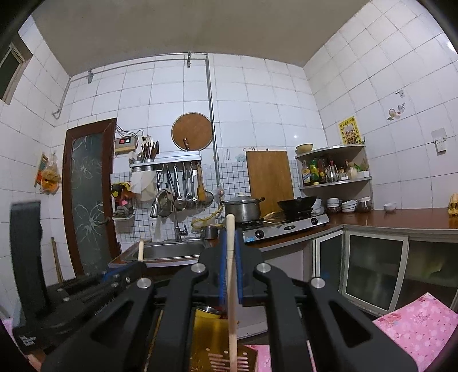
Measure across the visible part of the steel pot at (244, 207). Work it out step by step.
Physical size ≈ 23.1 cm
Edges: (225, 208), (259, 208)
Size in the image = 259 − 225 = 34 px
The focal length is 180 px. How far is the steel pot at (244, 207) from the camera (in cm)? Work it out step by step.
Distance from the camera = focal length × physical size ÷ size in the image = 180 × 23.1 ÷ 34 = 122.3 cm
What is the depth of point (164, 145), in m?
1.409
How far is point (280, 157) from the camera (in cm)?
162.8
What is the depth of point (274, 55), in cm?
172.1
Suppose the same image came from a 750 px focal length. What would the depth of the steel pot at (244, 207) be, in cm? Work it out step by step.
Distance from the camera = focal length × physical size ÷ size in the image = 750 × 23.1 ÷ 34 = 509.6 cm
